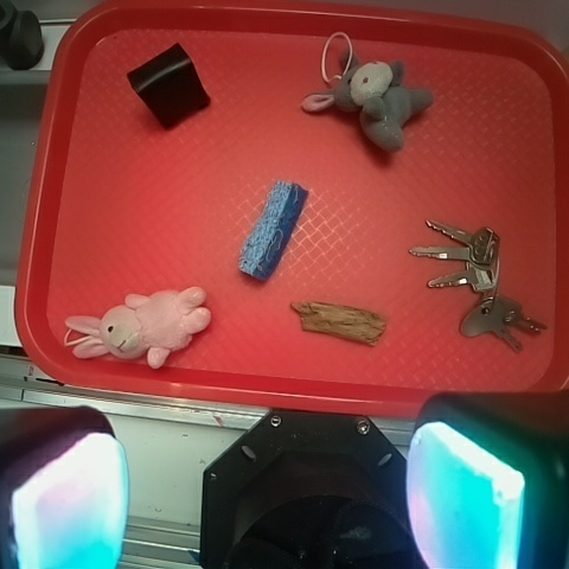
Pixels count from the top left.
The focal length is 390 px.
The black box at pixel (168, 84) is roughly 4.2 cm across.
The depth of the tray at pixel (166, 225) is 29.2 cm.
